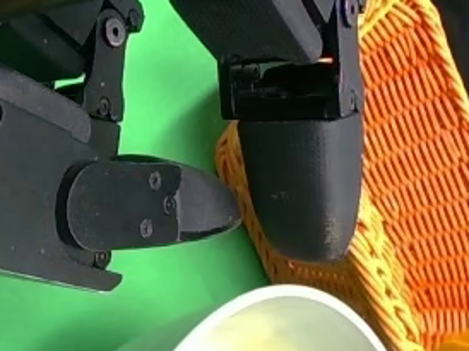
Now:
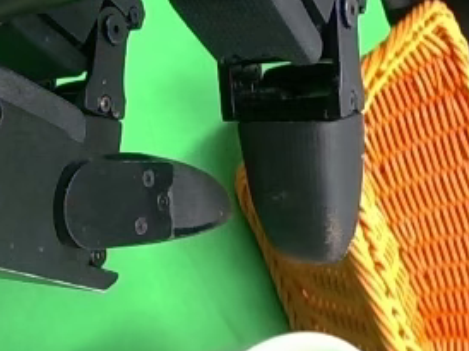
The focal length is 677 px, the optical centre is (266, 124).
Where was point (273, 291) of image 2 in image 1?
[259, 266]
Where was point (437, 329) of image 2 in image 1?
[425, 301]
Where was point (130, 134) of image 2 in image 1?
hidden
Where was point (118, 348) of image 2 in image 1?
[106, 323]
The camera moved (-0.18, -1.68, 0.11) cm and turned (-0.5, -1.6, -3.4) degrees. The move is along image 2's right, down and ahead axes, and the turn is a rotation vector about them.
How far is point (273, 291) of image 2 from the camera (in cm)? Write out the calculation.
Match in image 1: (259, 266)
Lens distortion: small
Corrected for the turn = (259, 266) rotated by (0.5, 1.6, 3.4) degrees = (270, 260)
Shift in y = 260 − 291 = -31 px
Pixels from centre = 260 − 124 = 136 px
Depth = (focal length × move down − pixels from centre × move ahead) ÷ shift = (677 × (-1.68) − 136 × 0.11) ÷ (-31) = (-1137.36 − 14.96) ÷ (-31) = -1152.32 ÷ (-31) = 37.2 cm
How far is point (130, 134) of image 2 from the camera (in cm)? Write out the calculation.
Match in image 1: hidden, so can't triangulate
Depth by eye ≈ 29.8 cm
